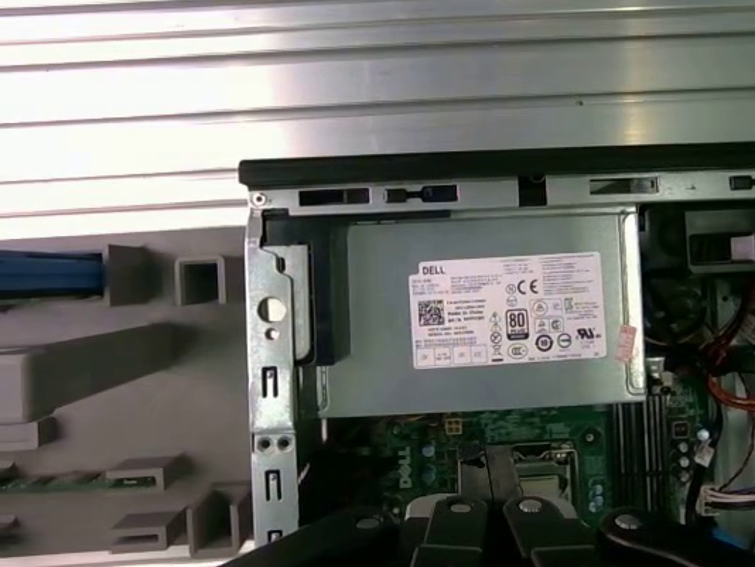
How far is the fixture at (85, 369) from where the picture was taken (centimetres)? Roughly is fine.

27

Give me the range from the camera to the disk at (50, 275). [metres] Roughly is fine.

0.29

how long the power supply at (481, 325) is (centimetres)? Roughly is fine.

12

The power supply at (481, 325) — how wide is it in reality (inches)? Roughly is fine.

3

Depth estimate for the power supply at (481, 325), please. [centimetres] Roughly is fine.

22

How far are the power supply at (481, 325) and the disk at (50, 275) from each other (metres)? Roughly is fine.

0.23

